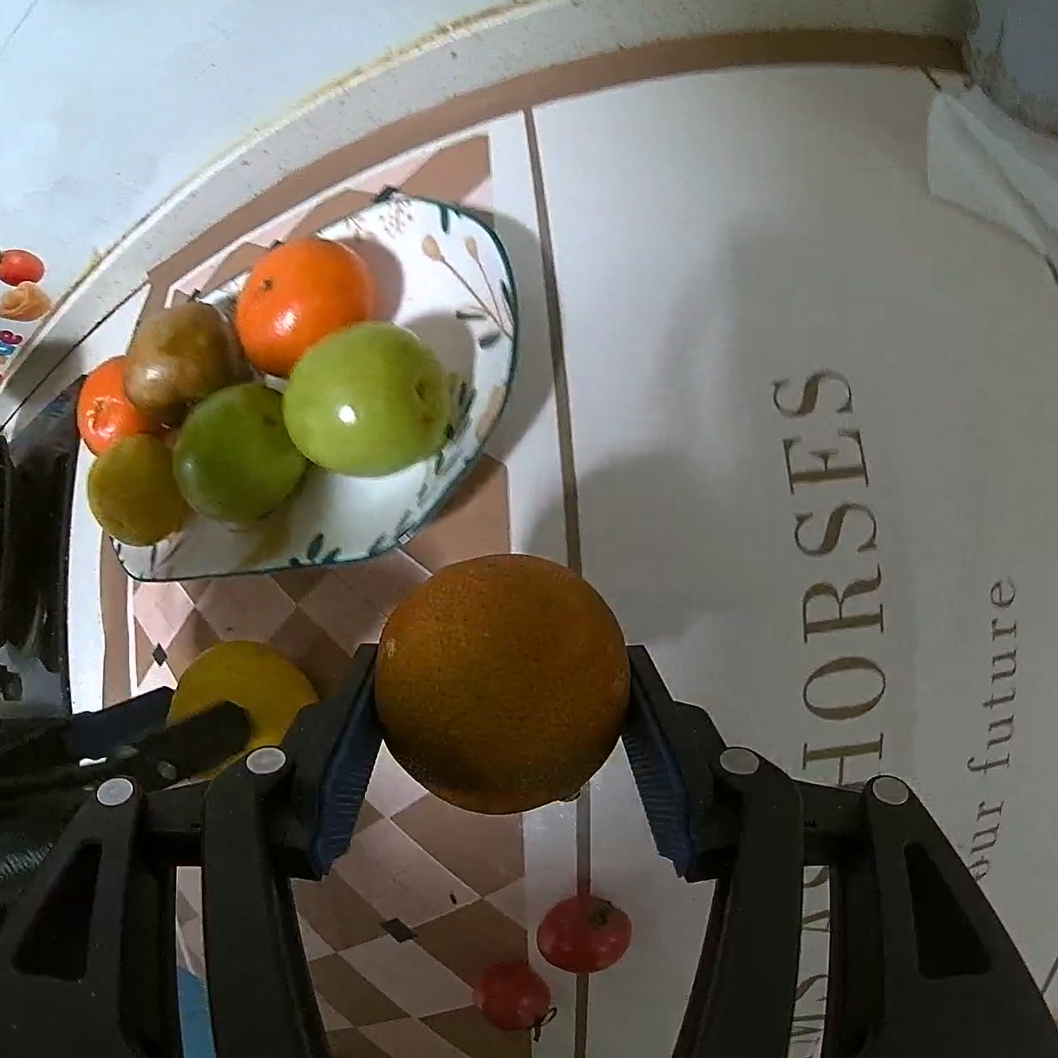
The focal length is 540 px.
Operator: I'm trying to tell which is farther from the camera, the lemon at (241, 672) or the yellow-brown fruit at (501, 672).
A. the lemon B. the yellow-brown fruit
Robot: A. the lemon
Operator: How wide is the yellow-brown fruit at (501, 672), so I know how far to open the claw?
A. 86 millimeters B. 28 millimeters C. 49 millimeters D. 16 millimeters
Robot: C. 49 millimeters
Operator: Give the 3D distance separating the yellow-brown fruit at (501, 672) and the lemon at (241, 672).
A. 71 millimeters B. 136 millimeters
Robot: B. 136 millimeters
